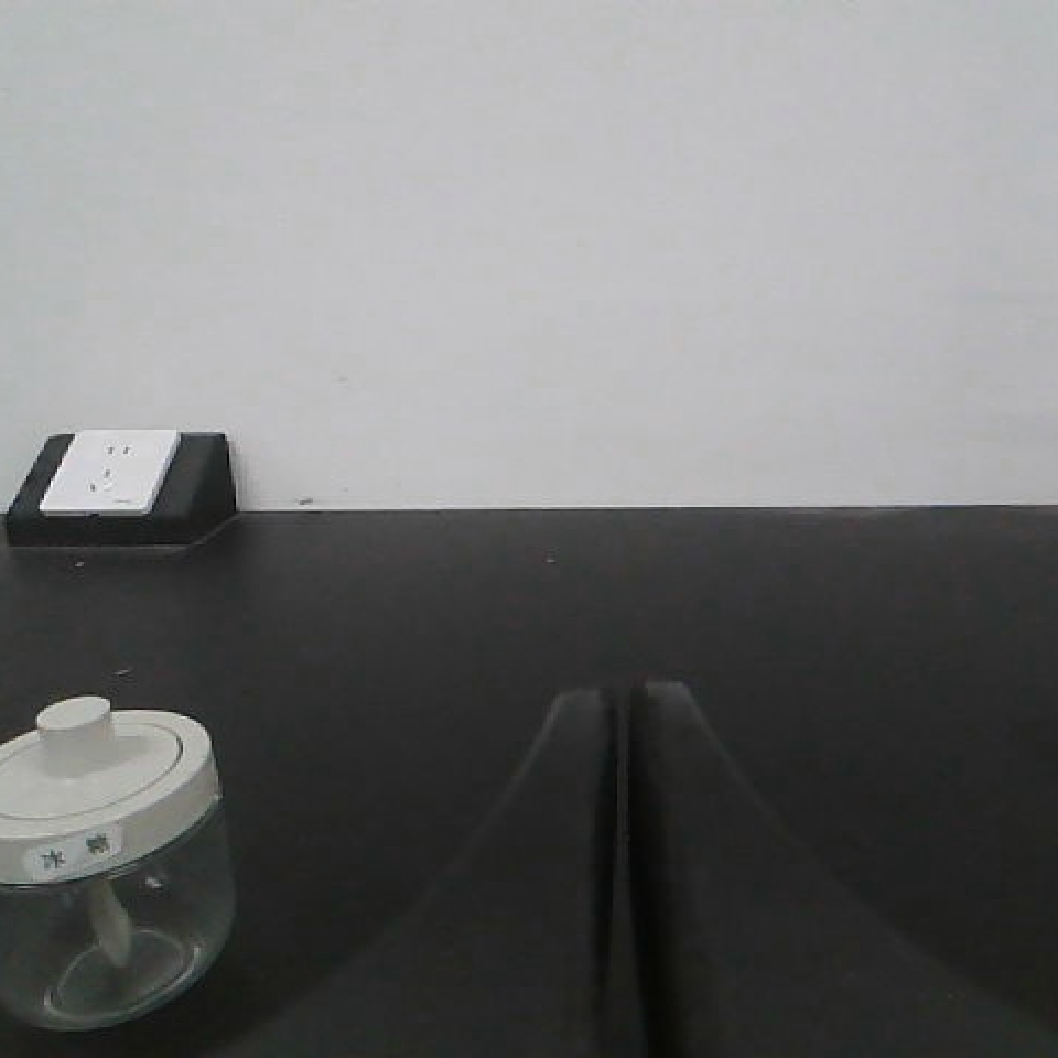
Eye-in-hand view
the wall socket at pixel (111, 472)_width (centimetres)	8.9
